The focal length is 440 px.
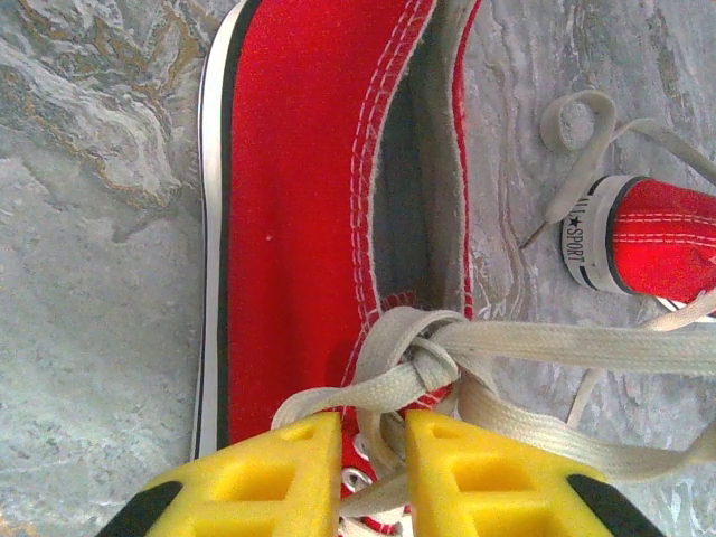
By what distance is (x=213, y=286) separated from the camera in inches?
5.20

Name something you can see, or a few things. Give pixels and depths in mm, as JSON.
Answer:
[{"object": "half knot", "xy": [425, 358], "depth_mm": 86}]

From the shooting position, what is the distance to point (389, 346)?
8.5 centimetres

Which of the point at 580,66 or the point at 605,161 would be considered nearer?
the point at 580,66

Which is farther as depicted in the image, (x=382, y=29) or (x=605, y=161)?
(x=605, y=161)

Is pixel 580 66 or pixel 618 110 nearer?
pixel 580 66

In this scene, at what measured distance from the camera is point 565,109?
23.4cm

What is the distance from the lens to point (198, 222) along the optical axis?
0.129 m

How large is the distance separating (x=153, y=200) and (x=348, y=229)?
62 millimetres

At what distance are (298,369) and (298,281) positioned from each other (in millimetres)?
21

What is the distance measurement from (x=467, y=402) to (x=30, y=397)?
0.349 ft

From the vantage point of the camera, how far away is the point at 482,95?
0.195 meters

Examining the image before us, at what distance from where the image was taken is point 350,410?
0.090 meters

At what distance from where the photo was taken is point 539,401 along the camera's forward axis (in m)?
0.243

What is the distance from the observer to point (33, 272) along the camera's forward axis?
0.350 ft

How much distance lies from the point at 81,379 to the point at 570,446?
0.120m

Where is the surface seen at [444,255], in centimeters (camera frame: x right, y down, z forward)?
(2.0, -0.3, 11.0)

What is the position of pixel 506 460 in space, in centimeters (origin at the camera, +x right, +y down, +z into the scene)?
(2.3, 3.0, 7.0)
